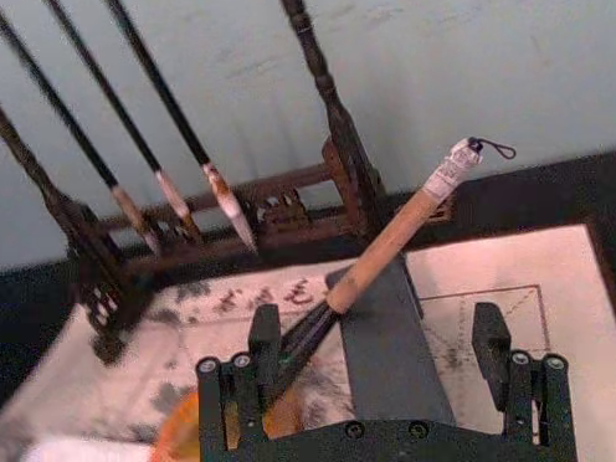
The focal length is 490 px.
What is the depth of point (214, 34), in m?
0.431
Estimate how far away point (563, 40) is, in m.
0.380
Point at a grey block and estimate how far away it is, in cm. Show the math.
Position in the image: (395, 381)
Edge pixels: (347, 365), (425, 341)
Span in pixels = √((425 - 347)² + (365 - 341)²) = 82 px
True span ≈ 4.1 cm
Depth = focal length × true span / span in pixels = 490 × 4.1 / 82 = 24.5 cm
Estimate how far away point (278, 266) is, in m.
0.441
